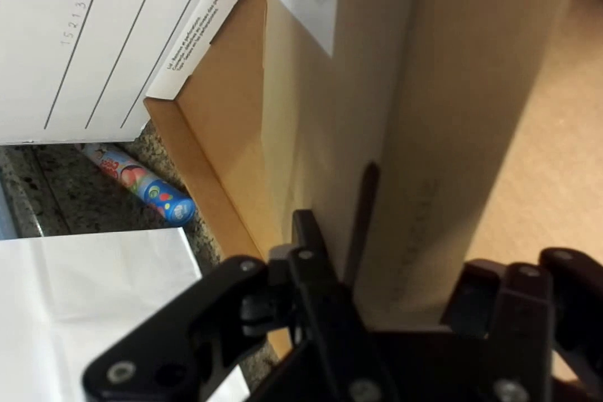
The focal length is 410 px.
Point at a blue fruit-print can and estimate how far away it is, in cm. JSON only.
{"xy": [142, 187], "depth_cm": 47.3}
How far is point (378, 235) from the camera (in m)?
0.089
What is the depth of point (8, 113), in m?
0.370
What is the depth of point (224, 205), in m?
0.431
